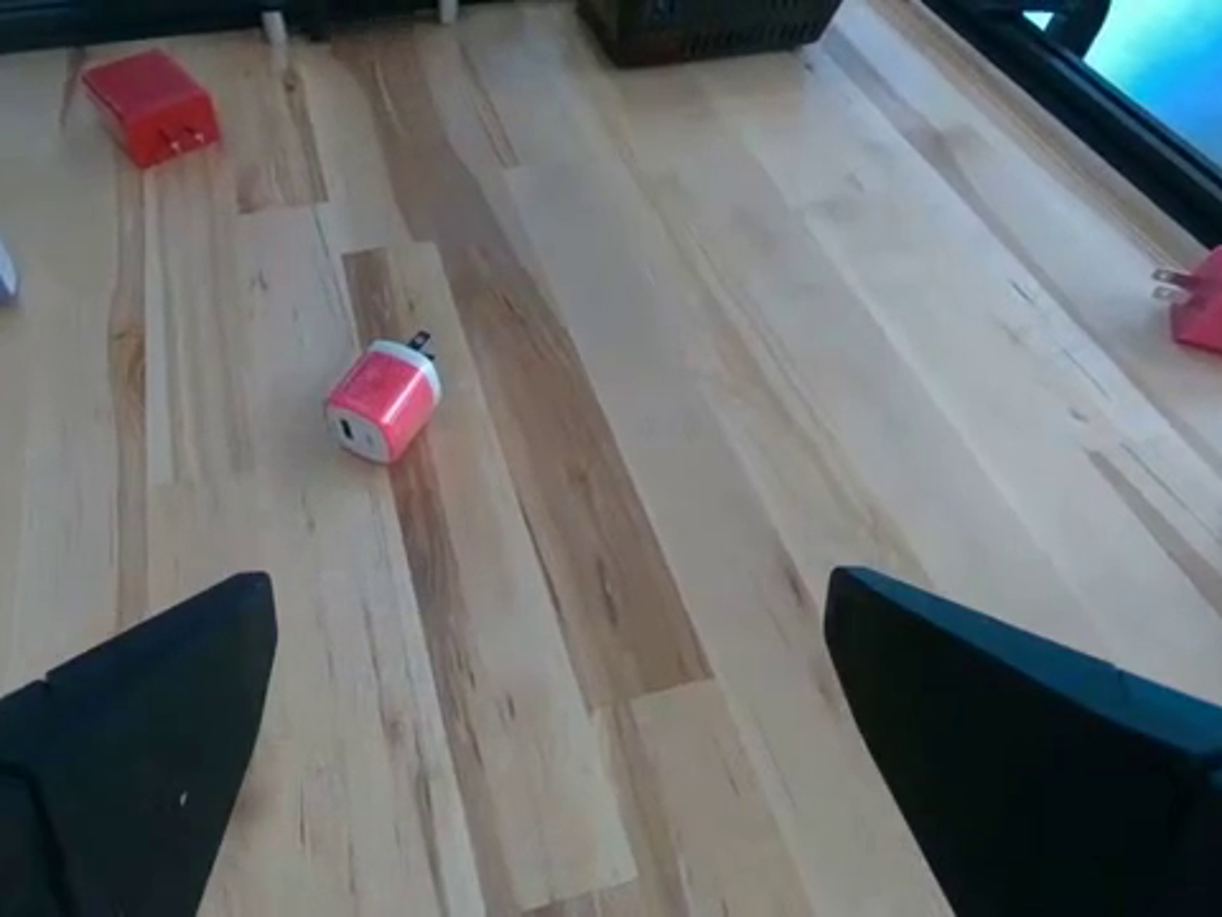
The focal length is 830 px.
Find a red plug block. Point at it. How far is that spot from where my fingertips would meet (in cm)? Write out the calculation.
Where the fingertips would meet: pixel (572, 597), depth ≈ 10.9 cm
Red plug block: pixel (154, 103), depth ≈ 40.4 cm
Ahead = object depth − fingertip depth = 40.4 − 10.9 = 29.5 cm
Right of the fingertips ≈ -17.6 cm
Down from the fingertips ≈ -19.1 cm
Total distance = √(ahead² + right² + down²) = √(29.5² + (-17.6)² + (-19.1)²) = 39.3 cm
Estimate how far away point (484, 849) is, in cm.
23.4
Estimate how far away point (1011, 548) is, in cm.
29.5
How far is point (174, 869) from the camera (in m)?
0.079
